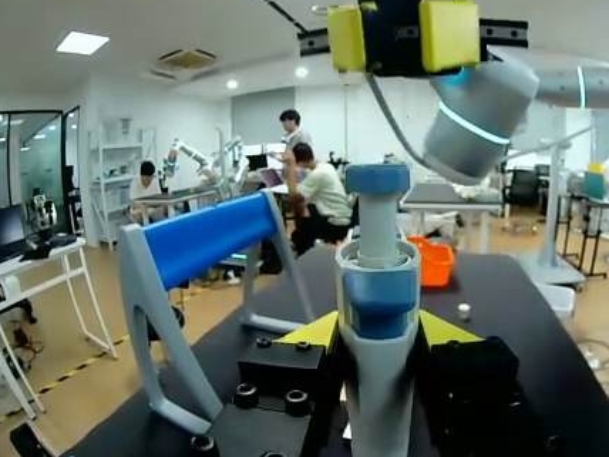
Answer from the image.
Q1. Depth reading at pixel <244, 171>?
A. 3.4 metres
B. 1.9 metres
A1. A

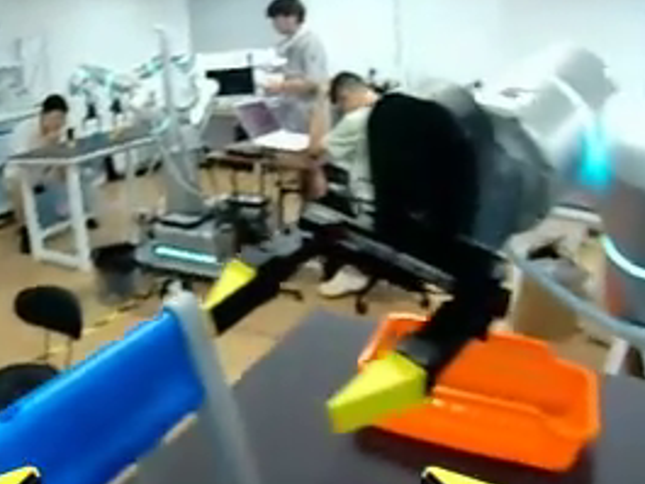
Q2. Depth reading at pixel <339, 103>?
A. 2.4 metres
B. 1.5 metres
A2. A

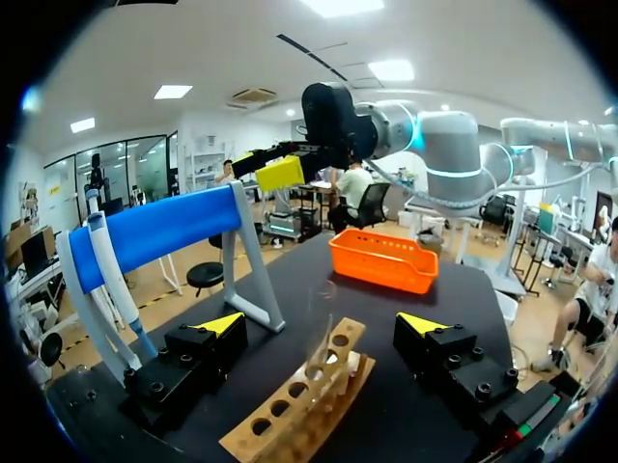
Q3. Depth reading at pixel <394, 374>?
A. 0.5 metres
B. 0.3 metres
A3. B

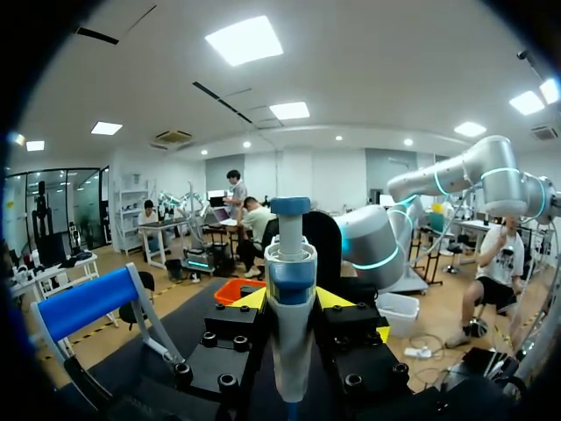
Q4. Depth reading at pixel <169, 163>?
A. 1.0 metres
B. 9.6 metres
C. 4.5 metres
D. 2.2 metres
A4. C

